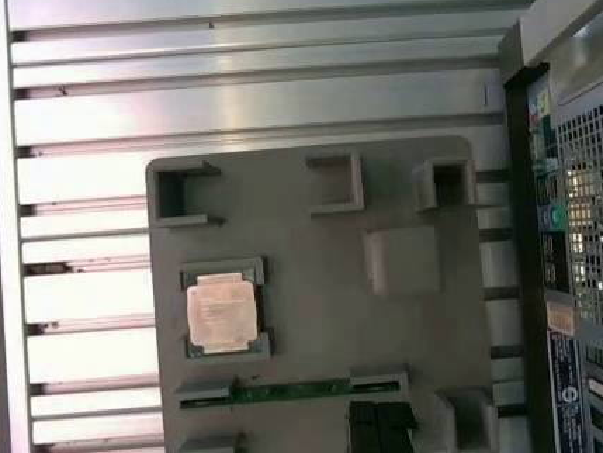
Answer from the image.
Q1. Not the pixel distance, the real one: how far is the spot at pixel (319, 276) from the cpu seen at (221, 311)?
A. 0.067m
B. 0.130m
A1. A.

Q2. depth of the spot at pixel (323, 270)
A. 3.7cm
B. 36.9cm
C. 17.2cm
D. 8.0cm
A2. B.

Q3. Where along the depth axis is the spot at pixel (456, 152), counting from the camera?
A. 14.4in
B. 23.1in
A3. A.

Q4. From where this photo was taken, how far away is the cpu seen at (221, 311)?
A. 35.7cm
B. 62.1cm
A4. A.

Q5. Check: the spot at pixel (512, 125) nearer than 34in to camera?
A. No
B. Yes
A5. B.

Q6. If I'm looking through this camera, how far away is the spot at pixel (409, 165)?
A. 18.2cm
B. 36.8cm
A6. B.

